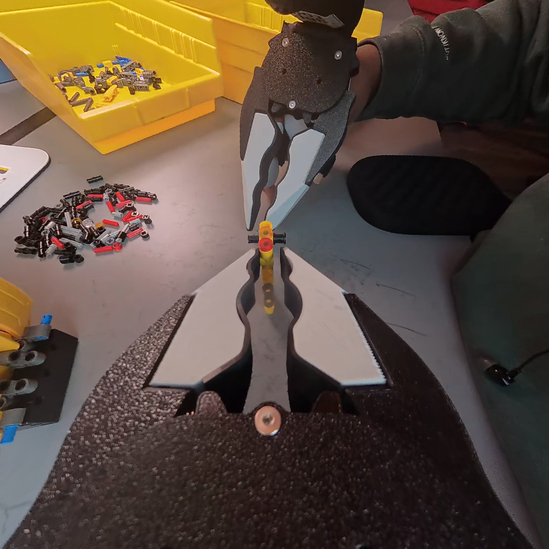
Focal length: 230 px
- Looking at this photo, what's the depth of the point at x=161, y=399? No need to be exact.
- 2 in
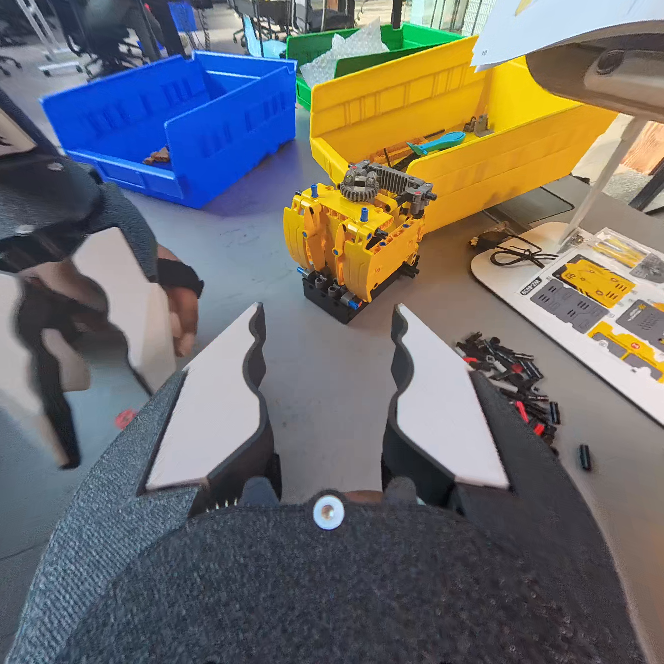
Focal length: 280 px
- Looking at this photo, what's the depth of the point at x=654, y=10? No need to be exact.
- 5 in
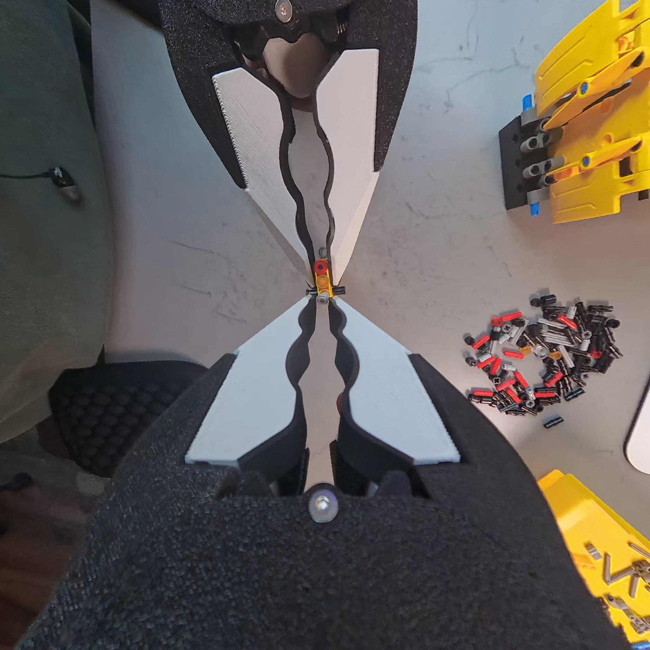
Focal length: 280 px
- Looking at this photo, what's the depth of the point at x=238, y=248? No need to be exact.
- 10 in
